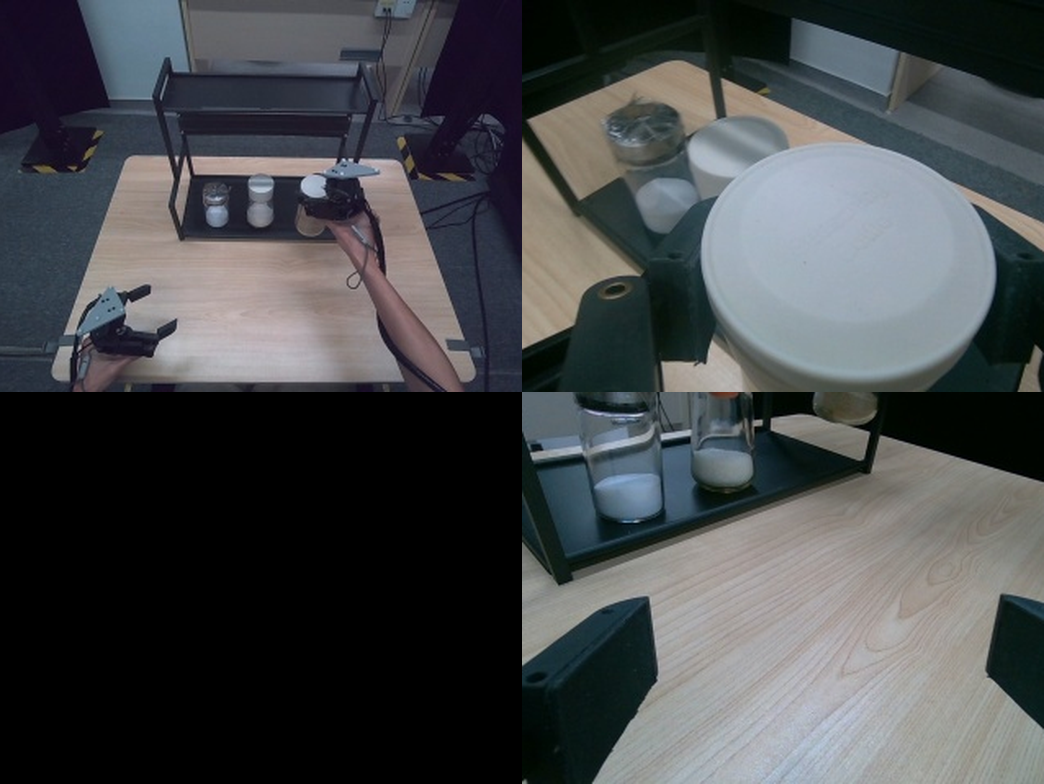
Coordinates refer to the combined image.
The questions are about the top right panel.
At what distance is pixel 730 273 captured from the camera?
6.9 centimetres

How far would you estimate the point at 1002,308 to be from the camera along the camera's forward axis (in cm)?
7.1

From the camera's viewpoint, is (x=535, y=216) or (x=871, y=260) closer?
(x=871, y=260)

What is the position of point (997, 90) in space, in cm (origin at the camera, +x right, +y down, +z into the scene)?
(117.1, -57.5, 187.2)

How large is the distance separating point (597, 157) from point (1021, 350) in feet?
1.587

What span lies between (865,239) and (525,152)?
54.3 centimetres

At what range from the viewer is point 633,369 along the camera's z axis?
50mm

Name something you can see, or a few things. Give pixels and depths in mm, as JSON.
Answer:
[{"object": "white-lidded jar", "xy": [847, 263], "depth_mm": 69}]

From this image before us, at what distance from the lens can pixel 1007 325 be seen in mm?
71

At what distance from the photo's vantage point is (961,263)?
0.069 metres

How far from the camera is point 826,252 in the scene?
0.233ft

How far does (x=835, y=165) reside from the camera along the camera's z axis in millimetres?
88

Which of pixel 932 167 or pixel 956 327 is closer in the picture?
pixel 956 327

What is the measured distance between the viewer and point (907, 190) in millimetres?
82

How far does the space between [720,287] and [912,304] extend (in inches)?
1.40

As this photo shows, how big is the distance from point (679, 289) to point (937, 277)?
5.1 centimetres

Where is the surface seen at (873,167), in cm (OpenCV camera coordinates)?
(2.3, -0.7, 8.7)
